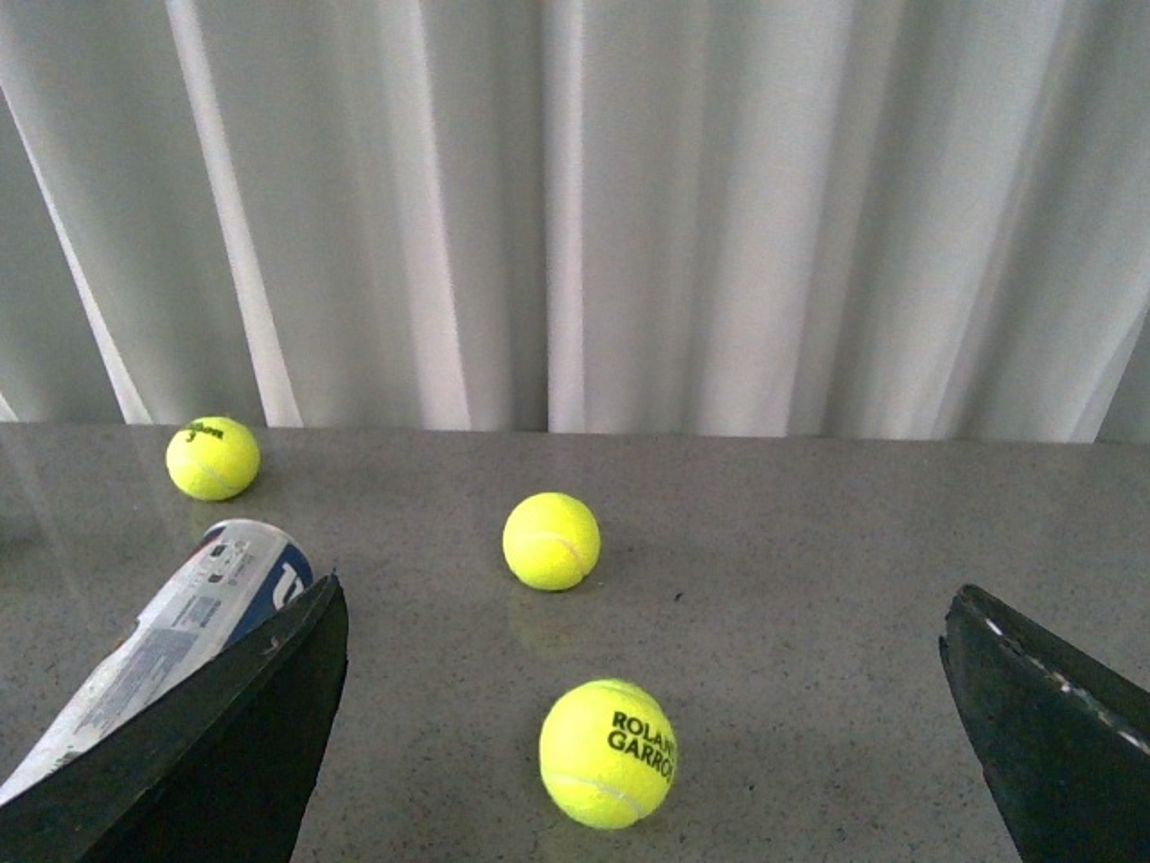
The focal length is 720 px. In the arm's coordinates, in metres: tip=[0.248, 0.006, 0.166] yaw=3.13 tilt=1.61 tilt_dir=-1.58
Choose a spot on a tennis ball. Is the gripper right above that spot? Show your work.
Tennis ball: pixel (608, 750)
Where the gripper would land: below the picture
Offset right in the picture ≈ -0.001 m
Offset up in the picture ≈ 0.146 m
Picture right, in the arm's axes = (cos(yaw), sin(yaw)) = (cos(3.13), sin(3.13)) = (-1.000, 0.012)
Picture up, in the arm's axes = (-sin(yaw), cos(yaw)) = (-0.012, -1.000)
Move = offset right × picture right + offset up × picture up = -0.001 × (-1.000, 0.012) + 0.146 × (-0.012, -1.000) = (-0.001, -0.146) m
Goal = tip + move = (0.248, 0.006) + (-0.001, -0.146) = (0.247, -0.140) m
Length of the move = √((-0.001)² + (-0.146)²) = 0.146 m
Lined up (within 0.02 m)? 0.146 ≥ 0.02, so no
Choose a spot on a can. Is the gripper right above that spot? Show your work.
Can: pixel (245, 570)
Where the gripper would land: below the picture
Offset right in the picture ≈ -0.201 m
Offset up in the picture ≈ 0.241 m
Picture right, in the arm's axes = (cos(yaw), sin(yaw)) = (cos(3.13), sin(3.13)) = (-1.000, 0.012)
Picture up, in the arm's axes = (-sin(yaw), cos(yaw)) = (-0.012, -1.000)
Move = offset right × picture right + offset up × picture up = -0.201 × (-1.000, 0.012) + 0.241 × (-0.012, -1.000) = (0.198, -0.243) m
Goal = tip + move = (0.248, 0.006) + (0.198, -0.243) = (0.446, -0.237) m
Length of the move = √(0.198² + (-0.243)²) = 0.313 m
Lined up (within 0.02 m)? 0.313 ≥ 0.02, so no
